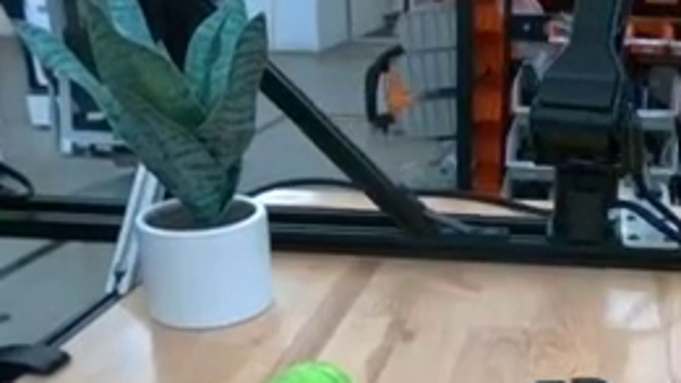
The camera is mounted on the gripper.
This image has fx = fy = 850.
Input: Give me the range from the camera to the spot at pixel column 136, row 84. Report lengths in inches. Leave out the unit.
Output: 23.0
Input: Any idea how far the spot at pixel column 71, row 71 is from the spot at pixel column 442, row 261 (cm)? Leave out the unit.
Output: 33.2
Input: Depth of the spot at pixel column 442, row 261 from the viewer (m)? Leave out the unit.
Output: 0.752
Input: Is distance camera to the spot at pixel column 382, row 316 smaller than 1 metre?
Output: yes
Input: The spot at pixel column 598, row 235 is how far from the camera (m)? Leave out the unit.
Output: 0.717
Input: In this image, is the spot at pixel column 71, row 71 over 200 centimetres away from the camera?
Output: no
